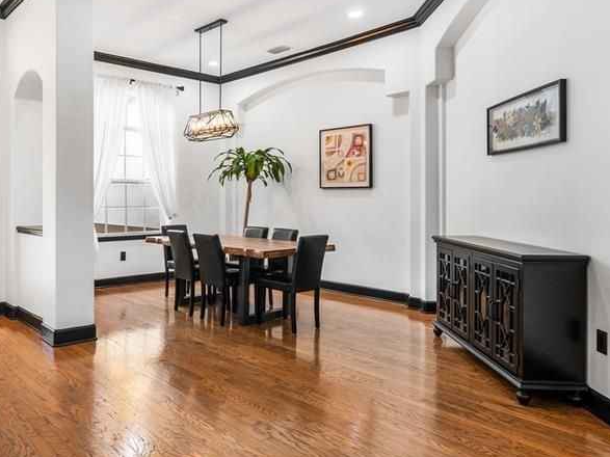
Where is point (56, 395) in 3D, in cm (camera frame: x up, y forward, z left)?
(-100, 291, 149)

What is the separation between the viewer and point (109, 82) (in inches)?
250

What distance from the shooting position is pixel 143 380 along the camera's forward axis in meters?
3.23

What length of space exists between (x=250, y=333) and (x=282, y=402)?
4.95 feet

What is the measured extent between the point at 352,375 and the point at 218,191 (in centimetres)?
472

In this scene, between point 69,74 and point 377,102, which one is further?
point 377,102

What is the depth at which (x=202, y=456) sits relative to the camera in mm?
2332

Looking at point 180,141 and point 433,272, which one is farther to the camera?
point 180,141

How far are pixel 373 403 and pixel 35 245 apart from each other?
3.10m

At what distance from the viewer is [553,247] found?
11.4ft

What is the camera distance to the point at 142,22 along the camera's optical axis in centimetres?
510

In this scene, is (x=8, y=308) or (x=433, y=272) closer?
(x=8, y=308)

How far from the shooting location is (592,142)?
3.11 meters

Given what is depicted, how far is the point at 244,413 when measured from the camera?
2.83m

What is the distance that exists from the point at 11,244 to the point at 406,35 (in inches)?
181

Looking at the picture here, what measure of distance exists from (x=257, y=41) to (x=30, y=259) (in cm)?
349

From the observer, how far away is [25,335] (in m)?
4.07

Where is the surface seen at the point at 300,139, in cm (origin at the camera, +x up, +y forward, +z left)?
(120, 691, 9)

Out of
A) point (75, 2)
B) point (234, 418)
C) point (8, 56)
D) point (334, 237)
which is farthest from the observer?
point (334, 237)

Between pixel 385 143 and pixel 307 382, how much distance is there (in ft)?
11.4

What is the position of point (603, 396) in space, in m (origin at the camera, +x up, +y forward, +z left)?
(-0.89, 3.06, -1.56)

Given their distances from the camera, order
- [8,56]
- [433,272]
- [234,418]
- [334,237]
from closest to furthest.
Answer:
1. [234,418]
2. [8,56]
3. [433,272]
4. [334,237]

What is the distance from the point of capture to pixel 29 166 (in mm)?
4785
